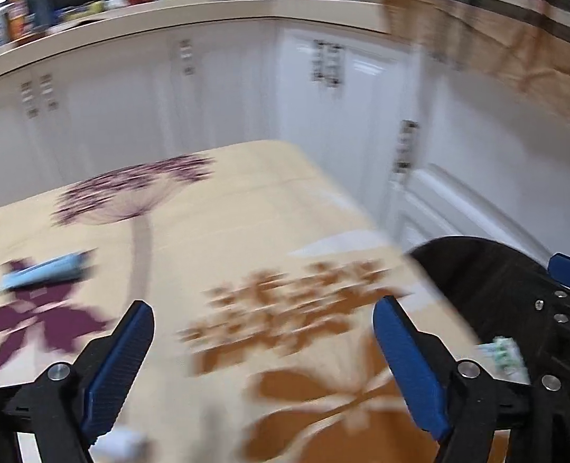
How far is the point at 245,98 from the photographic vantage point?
1040 millimetres

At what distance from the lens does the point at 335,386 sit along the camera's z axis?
15.8 centimetres

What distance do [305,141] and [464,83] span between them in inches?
24.71

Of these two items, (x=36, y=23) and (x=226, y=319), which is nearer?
(x=226, y=319)

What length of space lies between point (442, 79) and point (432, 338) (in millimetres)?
556

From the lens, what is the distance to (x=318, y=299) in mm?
201

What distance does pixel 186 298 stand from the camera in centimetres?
20.1

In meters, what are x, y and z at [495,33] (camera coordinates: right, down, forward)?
(0.291, -0.261, 0.307)

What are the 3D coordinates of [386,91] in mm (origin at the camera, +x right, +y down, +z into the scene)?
(222, -296, 625)

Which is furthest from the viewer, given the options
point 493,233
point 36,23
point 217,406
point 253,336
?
point 36,23

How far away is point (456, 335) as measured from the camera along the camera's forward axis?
0.177m

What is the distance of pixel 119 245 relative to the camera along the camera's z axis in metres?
0.235

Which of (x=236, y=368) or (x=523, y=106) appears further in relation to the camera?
(x=523, y=106)

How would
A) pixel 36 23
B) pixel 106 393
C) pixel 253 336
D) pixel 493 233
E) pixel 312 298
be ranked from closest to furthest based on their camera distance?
pixel 106 393 < pixel 253 336 < pixel 312 298 < pixel 493 233 < pixel 36 23

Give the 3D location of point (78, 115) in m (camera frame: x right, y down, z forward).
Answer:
(-0.625, -0.353, 0.797)

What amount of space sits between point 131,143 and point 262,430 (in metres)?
1.016

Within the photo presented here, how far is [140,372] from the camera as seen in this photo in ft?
0.518

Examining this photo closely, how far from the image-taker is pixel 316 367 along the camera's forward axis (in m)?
0.166

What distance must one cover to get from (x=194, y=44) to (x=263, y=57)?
24.2cm

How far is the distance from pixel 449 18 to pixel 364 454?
534 millimetres

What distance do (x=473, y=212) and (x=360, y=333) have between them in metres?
0.469

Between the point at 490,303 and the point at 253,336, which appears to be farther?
the point at 490,303

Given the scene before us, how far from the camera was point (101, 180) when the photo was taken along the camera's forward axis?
306 millimetres
